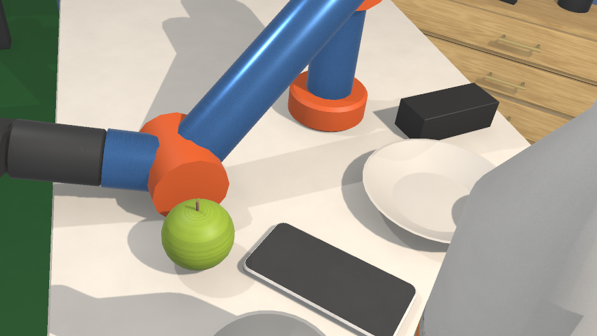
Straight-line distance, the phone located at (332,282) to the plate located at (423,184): 17.8 centimetres.
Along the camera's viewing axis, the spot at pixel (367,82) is 76.2 centimetres out.
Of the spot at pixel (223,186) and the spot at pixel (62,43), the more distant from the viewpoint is the spot at pixel (62,43).
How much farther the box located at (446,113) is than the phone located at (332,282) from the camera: 16.7 centimetres.
